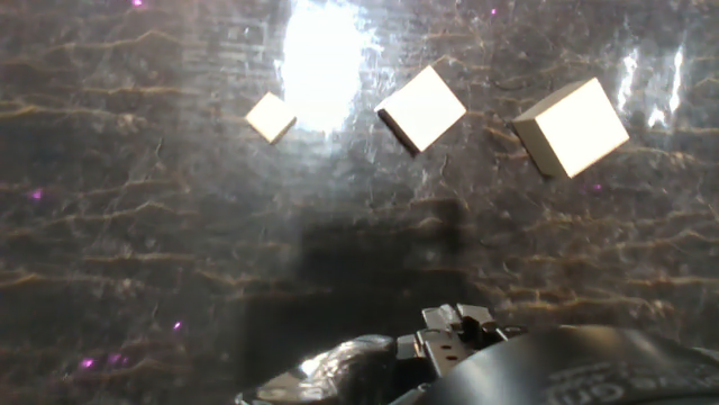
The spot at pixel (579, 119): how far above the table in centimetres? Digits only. 6
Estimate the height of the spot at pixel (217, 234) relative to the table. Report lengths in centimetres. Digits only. 0
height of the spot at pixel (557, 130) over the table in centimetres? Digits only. 6
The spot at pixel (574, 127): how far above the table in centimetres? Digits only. 6
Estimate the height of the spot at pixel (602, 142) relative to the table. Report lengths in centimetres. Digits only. 6
